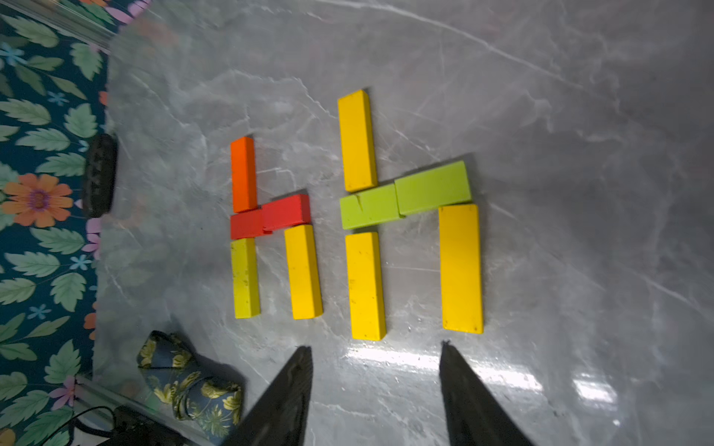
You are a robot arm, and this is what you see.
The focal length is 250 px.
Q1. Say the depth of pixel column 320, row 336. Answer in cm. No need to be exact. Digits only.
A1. 27

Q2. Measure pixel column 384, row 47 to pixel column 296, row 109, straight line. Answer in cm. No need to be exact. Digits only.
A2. 12

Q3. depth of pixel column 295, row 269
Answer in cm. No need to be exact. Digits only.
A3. 27

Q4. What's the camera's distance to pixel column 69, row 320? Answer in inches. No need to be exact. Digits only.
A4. 21

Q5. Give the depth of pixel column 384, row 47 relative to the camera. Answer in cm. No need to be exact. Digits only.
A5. 25

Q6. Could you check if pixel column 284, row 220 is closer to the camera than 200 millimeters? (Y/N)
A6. N.

